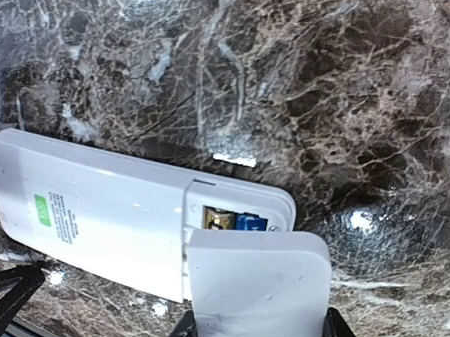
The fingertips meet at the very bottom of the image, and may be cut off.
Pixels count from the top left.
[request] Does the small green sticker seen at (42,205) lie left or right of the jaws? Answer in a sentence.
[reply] Measured against the claw, the small green sticker seen at (42,205) lies left.
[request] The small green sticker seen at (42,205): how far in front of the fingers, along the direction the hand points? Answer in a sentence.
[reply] In the pointing direction, the distance still to close between the jaws and the small green sticker seen at (42,205) is 3.7 centimetres.
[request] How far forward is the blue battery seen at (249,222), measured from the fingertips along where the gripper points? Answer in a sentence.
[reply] Moving straight along its axis, the tool tip reaches the level of the blue battery seen at (249,222) after 2.6 centimetres.
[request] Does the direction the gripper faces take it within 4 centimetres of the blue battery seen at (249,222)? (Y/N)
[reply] Y
